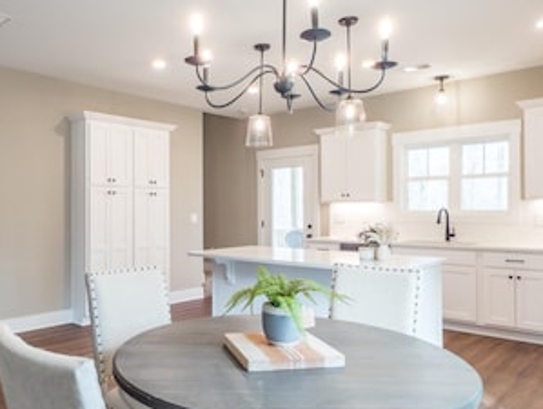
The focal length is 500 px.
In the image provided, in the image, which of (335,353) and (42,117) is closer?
(335,353)

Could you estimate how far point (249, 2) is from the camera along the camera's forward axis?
3.58m

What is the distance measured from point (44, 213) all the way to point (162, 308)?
3.17 meters

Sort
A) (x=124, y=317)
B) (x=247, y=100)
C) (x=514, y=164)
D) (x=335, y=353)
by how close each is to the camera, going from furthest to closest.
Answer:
(x=247, y=100) → (x=514, y=164) → (x=124, y=317) → (x=335, y=353)

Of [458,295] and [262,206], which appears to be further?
[262,206]

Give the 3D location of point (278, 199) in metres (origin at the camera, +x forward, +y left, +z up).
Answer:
(7.71, -0.05, 0.06)

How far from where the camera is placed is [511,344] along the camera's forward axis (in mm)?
4903

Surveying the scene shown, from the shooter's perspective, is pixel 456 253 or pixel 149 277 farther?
pixel 456 253

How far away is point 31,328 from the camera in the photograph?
191 inches

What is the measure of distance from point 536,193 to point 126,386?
4.94 metres

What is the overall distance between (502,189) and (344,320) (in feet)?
13.2

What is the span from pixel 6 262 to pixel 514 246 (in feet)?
16.4

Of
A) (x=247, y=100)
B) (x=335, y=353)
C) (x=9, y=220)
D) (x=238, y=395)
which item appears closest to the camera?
(x=238, y=395)

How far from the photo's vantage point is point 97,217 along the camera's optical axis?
17.1ft

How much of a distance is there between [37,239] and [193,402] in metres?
4.41

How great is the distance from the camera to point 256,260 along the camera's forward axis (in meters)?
3.80

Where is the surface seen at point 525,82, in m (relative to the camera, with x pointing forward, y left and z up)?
(5.60, -2.49, 1.20)

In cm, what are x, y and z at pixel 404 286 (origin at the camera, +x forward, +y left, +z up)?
(246, -60, -39)

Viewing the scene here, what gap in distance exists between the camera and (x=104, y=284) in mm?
2278

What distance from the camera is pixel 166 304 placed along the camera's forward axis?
2548mm

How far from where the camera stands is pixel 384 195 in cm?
635

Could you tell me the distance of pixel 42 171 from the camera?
506 centimetres

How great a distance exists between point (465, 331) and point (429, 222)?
131 centimetres
